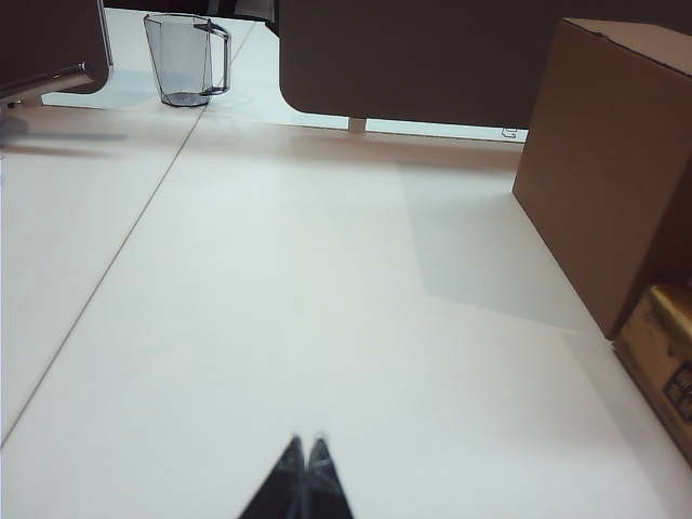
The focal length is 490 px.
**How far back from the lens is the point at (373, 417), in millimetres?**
270 millimetres

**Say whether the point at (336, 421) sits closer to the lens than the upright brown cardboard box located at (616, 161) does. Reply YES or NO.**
YES

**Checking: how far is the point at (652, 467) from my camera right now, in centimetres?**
26.1 centimetres

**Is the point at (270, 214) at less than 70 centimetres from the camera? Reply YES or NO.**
YES

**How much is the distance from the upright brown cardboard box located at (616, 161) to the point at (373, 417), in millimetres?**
243 millimetres

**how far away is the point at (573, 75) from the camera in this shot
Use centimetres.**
41.1 centimetres

